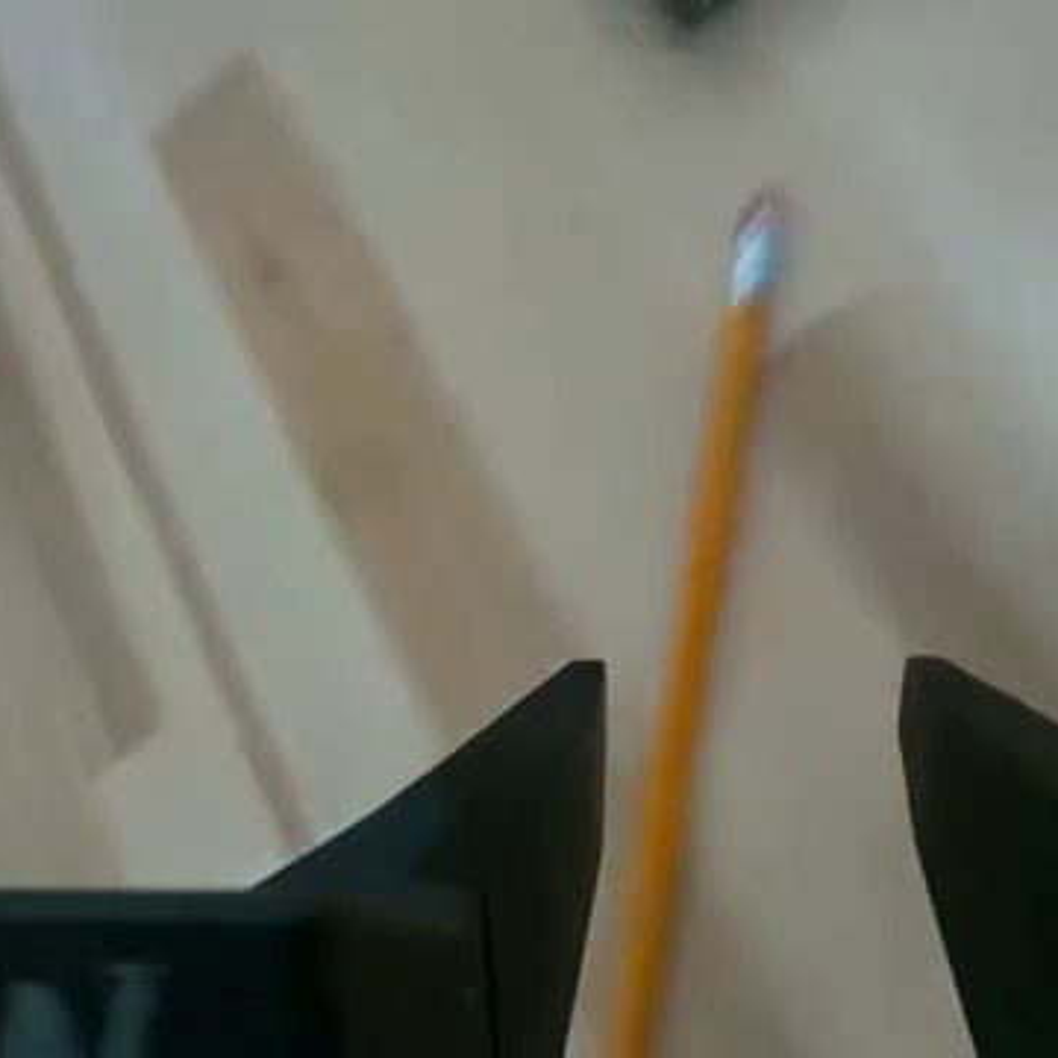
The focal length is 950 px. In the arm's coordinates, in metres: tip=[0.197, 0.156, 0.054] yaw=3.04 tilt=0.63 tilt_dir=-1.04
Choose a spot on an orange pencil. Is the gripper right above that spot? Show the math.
Orange pencil: pixel (765, 216)
Going straight down, the gripper lands at: (857, 684)
Error right in the image ≈ -0.016 m
Error up in the image ≈ 0.094 m
Image right, in the arm's axes = (cos(yaw), sin(yaw)) = (cos(3.04), sin(3.04)) = (-0.995, 0.101)
Image up, in the arm's axes = (-sin(yaw), cos(yaw)) = (-0.101, -0.995)
Move = error right × image right + error up × image up = -0.016 × (-0.995, 0.101) + 0.094 × (-0.101, -0.995) = (0.006, -0.095) m
Goal = tip + move = (0.197, 0.156) + (0.006, -0.095) = (0.203, 0.061) m
Length of the move = √(0.006² + (-0.095)²) = 0.095 m
Lined up (within 0.02 m)? 0.095 ≥ 0.02, so no
